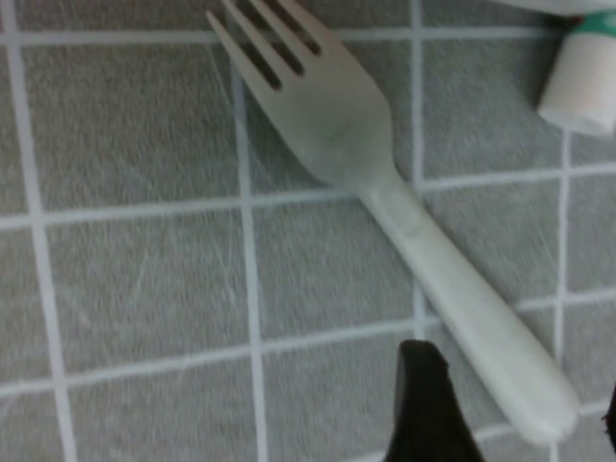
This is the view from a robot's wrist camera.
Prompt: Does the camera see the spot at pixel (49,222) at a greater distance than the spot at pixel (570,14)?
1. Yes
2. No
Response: 2. No

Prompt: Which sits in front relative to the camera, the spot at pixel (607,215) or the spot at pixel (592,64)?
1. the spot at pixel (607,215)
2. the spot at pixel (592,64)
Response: 2. the spot at pixel (592,64)

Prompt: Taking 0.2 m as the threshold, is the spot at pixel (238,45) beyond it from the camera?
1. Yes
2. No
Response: 2. No

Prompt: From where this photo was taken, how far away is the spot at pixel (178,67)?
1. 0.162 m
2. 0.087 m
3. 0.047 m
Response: 1. 0.162 m

